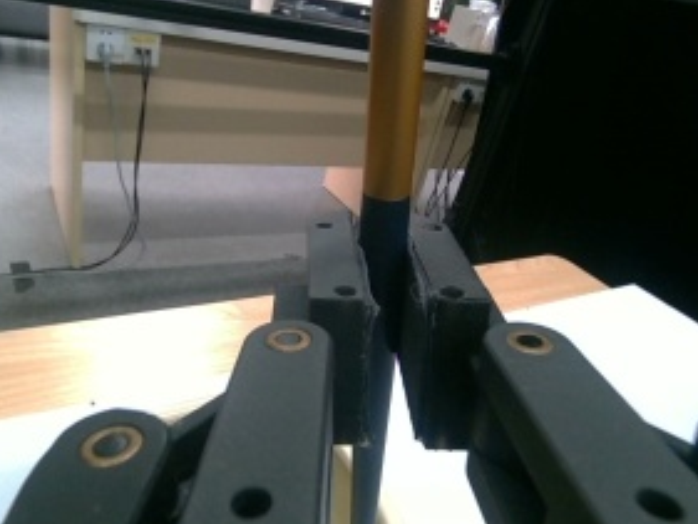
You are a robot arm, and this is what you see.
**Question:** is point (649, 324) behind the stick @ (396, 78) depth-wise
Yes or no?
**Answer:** yes

